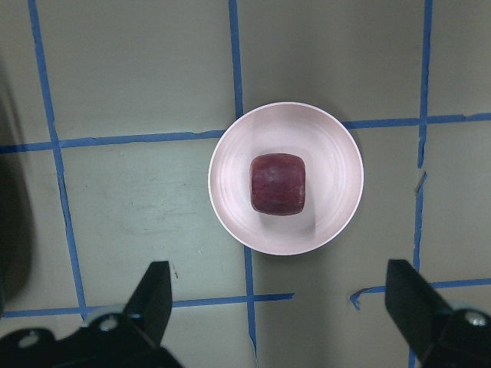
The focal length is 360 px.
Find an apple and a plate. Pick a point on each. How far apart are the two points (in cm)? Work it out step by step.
Apple: at (278, 183), depth: about 39.8 cm
Plate: at (231, 211), depth: about 47.2 cm
Offset in the image plane: about 6.7 cm
Depth offset = 47.2 - 39.8 = 7.4 cm
Distance = sqrt(offset in the image plane^2 + depth offset^2) = sqrt(6.7^2 + 7.4^2) = 10.0 cm
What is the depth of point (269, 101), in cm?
45.4
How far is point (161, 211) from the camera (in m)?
0.48
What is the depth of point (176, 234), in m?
0.49
